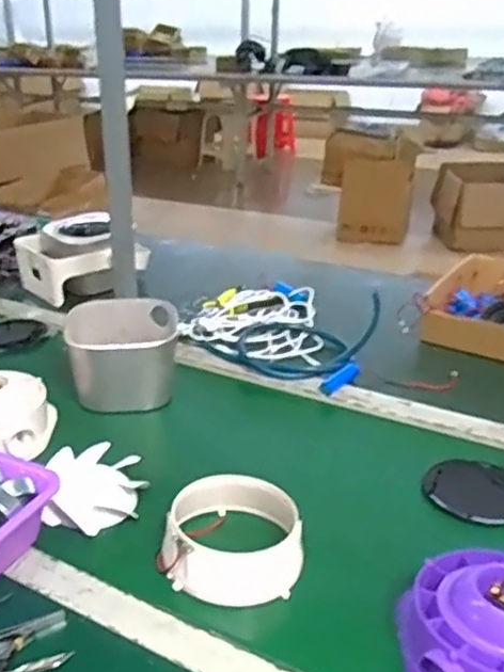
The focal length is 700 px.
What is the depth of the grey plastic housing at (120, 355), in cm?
92.4
